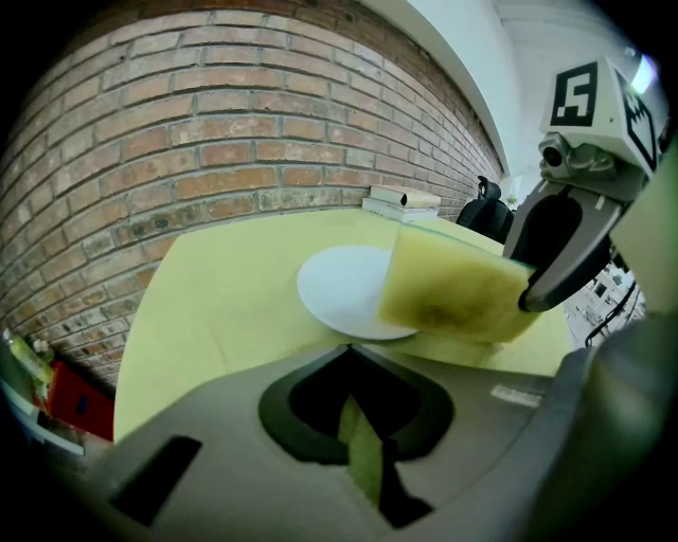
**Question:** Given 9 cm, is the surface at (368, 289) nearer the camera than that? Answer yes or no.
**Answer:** No

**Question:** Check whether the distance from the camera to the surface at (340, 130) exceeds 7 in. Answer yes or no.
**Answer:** Yes

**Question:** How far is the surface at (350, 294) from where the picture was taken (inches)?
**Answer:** 6.2 in

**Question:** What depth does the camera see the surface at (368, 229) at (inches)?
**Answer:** 13.6 in

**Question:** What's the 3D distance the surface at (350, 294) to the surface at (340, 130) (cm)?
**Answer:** 45.0 cm

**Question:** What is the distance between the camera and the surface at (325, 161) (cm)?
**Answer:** 38.3 cm

